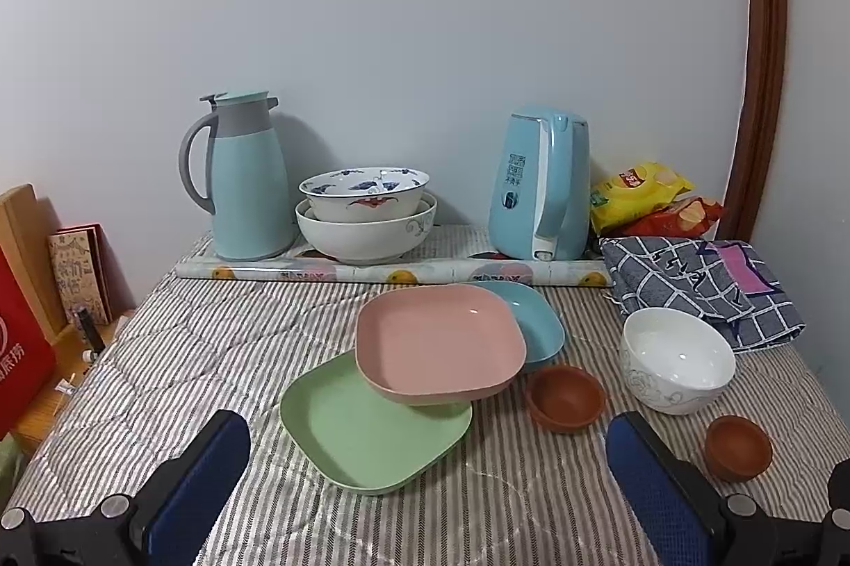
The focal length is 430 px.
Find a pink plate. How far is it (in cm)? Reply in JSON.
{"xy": [426, 344], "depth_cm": 39.7}
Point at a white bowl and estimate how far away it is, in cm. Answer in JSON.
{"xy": [677, 362], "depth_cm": 38.7}
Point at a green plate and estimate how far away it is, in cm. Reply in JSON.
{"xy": [364, 441], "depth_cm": 34.0}
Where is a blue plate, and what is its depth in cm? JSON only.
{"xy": [541, 328], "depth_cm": 45.3}
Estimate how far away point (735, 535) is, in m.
0.06
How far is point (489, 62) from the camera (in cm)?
57.6
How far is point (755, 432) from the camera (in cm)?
29.5
